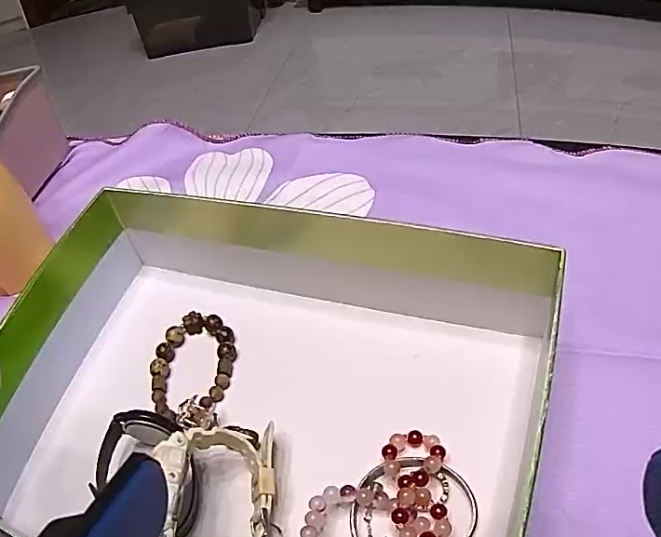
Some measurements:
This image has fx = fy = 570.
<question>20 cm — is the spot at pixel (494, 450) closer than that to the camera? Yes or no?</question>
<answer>No.</answer>
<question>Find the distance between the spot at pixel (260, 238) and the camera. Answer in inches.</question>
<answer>I'd say 12.7 in.</answer>
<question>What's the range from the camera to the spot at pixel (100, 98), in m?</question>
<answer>Roughly 1.582 m from the viewpoint.</answer>
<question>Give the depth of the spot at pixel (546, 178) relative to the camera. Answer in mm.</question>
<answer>The depth is 399 mm.</answer>
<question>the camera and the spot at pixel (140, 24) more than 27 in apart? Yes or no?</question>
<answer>Yes.</answer>
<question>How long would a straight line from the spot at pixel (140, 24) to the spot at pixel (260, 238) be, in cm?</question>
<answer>They're about 159.6 cm apart.</answer>
